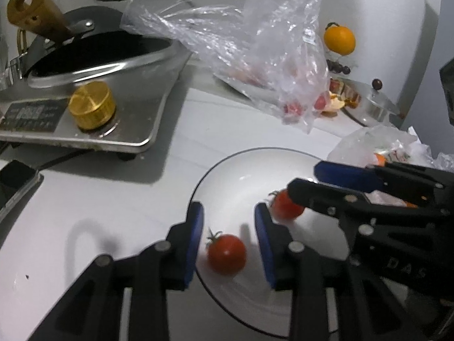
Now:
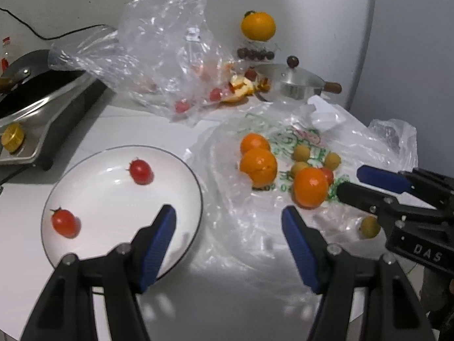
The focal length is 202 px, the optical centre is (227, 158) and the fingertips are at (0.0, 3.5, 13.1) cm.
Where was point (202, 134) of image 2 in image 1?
[342, 148]
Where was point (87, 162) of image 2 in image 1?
[230, 163]
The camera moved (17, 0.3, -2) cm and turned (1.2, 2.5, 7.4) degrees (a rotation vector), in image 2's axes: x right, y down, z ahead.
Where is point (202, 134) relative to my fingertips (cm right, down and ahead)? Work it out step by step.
In image 1: (342, 148)
Lens distortion: too large to triangulate
Estimated depth ≈ 26.2 cm
Right of the camera = (x − centre x) × depth ÷ focal length = (202 − 227) × 26.2 ÷ 202 = -3.2 cm
Down from the camera = (y − centre y) × depth ÷ focal length = (134 − 158) × 26.2 ÷ 202 = -3.1 cm
Offset = (right, down, depth) − fingertips = (-3.2, -3.1, 26.2) − (0.0, 3.5, 13.1) = (-3.2, -6.6, 13.1) cm
Between the fingers? no
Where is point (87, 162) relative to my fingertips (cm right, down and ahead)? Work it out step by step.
In image 1: (230, 163)
Lens distortion: too large to triangulate
Estimated depth ≈ 20.6 cm
Right of the camera ≈ -17.3 cm
Down from the camera ≈ 0.5 cm
Offset = (right, down, depth) − fingertips = (-17.3, 0.5, 20.6) − (0.0, 3.5, 13.1) = (-17.3, -3.0, 7.5) cm
Between the fingers? no
